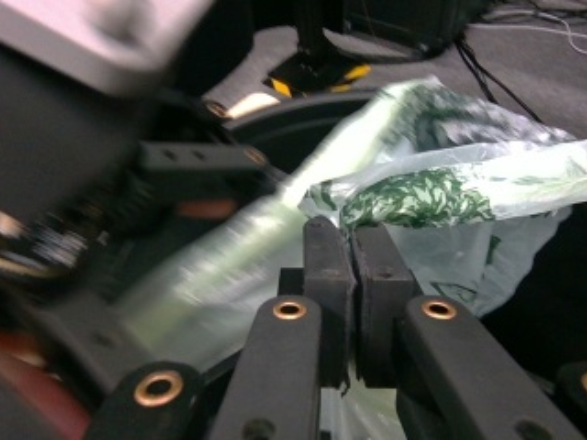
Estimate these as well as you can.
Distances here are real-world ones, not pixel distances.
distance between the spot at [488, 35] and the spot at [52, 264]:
204 centimetres
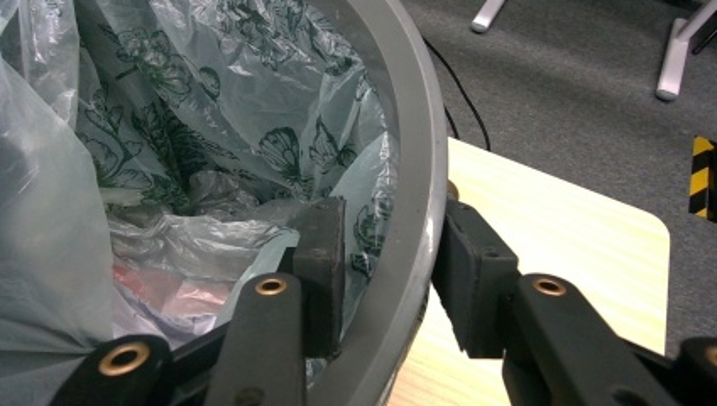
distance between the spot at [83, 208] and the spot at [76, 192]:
1 centimetre
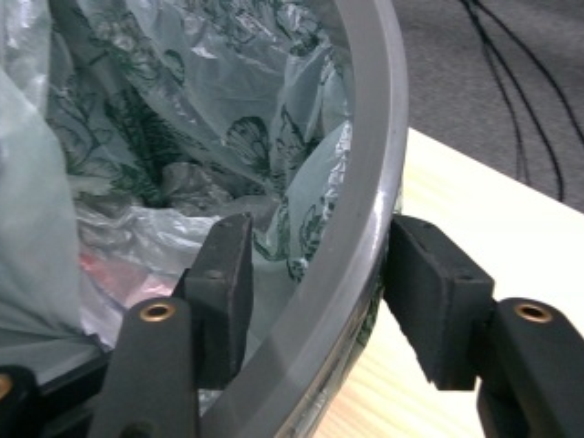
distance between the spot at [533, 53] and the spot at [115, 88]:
147 centimetres
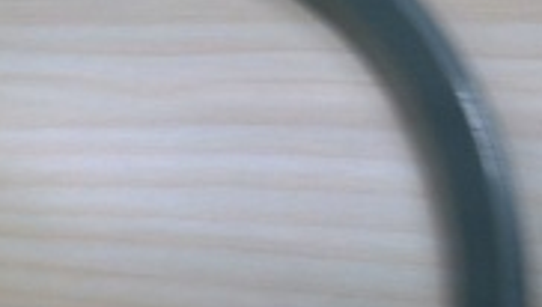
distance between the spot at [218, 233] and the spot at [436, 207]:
5 centimetres
